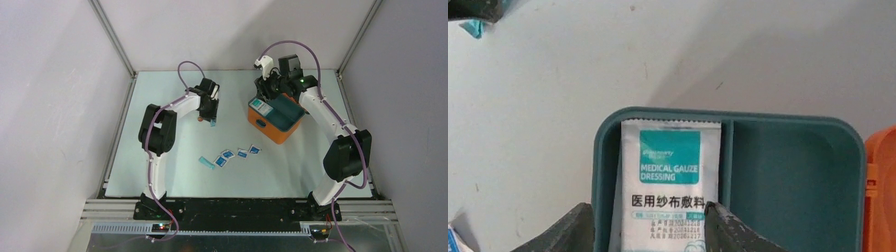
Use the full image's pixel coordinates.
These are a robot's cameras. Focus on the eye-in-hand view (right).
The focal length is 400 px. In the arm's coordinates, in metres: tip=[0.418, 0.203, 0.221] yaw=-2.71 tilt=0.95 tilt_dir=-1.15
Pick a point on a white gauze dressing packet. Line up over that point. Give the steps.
White gauze dressing packet: pixel (667, 201)
Going straight down, the gripper lands at: (646, 202)
Offset right in the image: about 0.013 m
Offset up in the image: about 0.001 m
Image right, in the arm's axes = (cos(yaw), sin(yaw)) = (cos(-2.71), sin(-2.71)) = (-0.908, -0.418)
Image up, in the arm's axes = (-sin(yaw), cos(yaw)) = (0.418, -0.908)
Move = offset right * image right + offset up * image up = 0.013 * (-0.908, -0.418) + 0.001 * (0.418, -0.908) = (-0.011, -0.006) m
Goal = tip + move = (0.418, 0.203) + (-0.011, -0.006) = (0.407, 0.197) m
Distance to move = sqrt((-0.011)^2 + (-0.006)^2) = 0.013 m
Lined up before moving (within 0.02 m)? 0.013 < 0.02, so yes
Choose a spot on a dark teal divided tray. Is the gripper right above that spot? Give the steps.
Dark teal divided tray: pixel (789, 164)
Going straight down, the gripper lands at: (646, 202)
Offset right in the image: about 0.088 m
Offset up in the image: about 0.024 m
Image right, in the arm's axes = (cos(yaw), sin(yaw)) = (cos(-2.71), sin(-2.71)) = (-0.908, -0.418)
Image up, in the arm's axes = (-sin(yaw), cos(yaw)) = (0.418, -0.908)
Move = offset right * image right + offset up * image up = 0.088 * (-0.908, -0.418) + 0.024 * (0.418, -0.908) = (-0.070, -0.059) m
Goal = tip + move = (0.418, 0.203) + (-0.070, -0.059) = (0.348, 0.144) m
Distance to move = sqrt((-0.070)^2 + (-0.059)^2) = 0.092 m
Lined up (within 0.02 m)? 0.092 >= 0.02, so no
